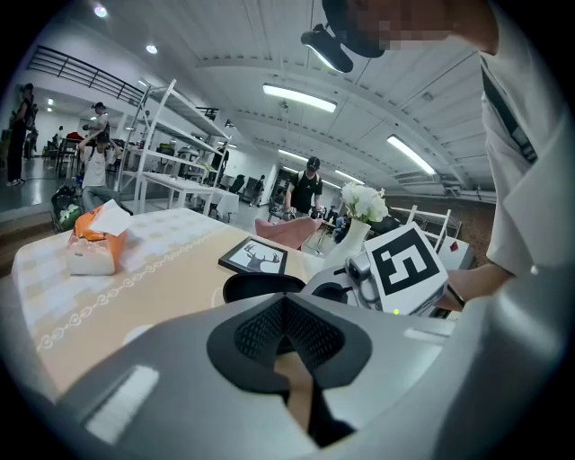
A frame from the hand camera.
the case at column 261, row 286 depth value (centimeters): 24.7
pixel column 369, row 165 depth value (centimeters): 365.5
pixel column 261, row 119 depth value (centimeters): 320.3
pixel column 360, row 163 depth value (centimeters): 377.9
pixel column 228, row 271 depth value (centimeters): 28.6
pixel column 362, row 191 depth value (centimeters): 32.4
